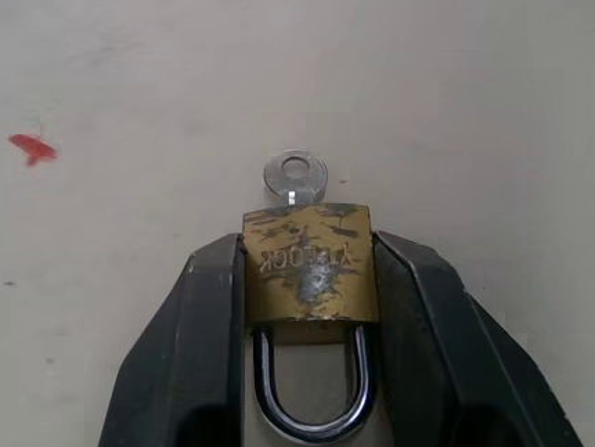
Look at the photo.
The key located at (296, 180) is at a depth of 10.5cm.
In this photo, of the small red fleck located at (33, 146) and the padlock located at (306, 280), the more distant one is the small red fleck.
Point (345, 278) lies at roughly 9.0cm from the camera.
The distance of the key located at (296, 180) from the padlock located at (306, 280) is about 2.3cm.
